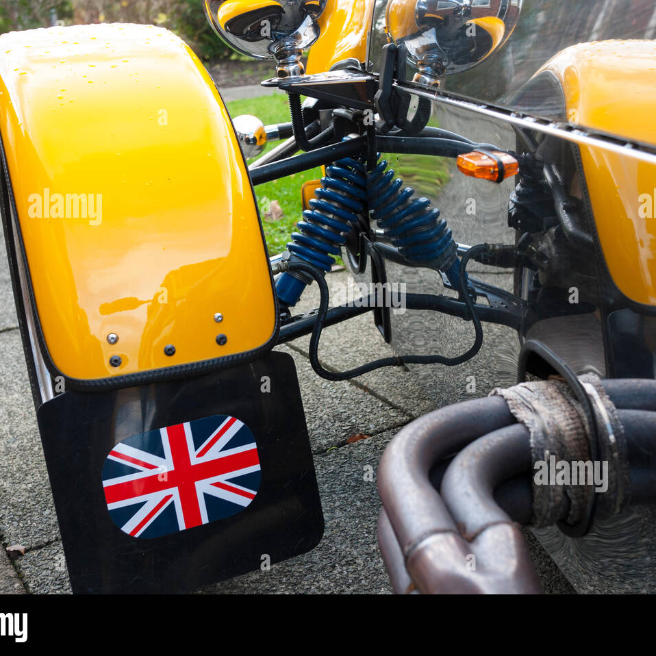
* **front-most of the spot at x=329, y=482, the black steel frame tube near x=307, y=160:** the black steel frame tube near x=307, y=160
* **the yellow fender near x=129, y=204 distance from the spot at x=329, y=482:** 0.6 m
* **the yellow fender near x=129, y=204 camera range:** 1.2 m
* **the spot at x=541, y=242 range from camera:** 1.1 m
* **distance camera to the spot at x=559, y=311:** 1.1 m
* **the spot at x=332, y=402 depth estimate:** 1.9 m
